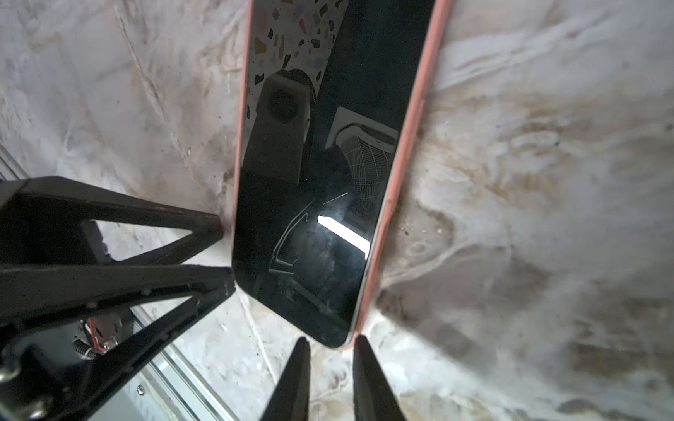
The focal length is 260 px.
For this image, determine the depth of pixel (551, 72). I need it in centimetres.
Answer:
7.2cm
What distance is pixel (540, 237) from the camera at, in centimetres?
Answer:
8.1cm
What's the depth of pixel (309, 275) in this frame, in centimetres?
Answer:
11.3cm
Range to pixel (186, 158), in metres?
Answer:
0.156m
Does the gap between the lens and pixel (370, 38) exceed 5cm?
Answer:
yes
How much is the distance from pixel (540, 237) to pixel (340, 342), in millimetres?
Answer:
82mm
